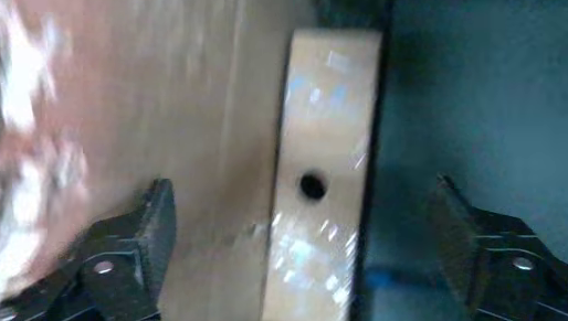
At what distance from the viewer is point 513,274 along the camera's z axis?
0.108m

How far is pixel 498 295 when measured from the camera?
0.102 meters

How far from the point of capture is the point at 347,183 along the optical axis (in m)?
0.259

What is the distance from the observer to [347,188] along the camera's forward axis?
0.259m
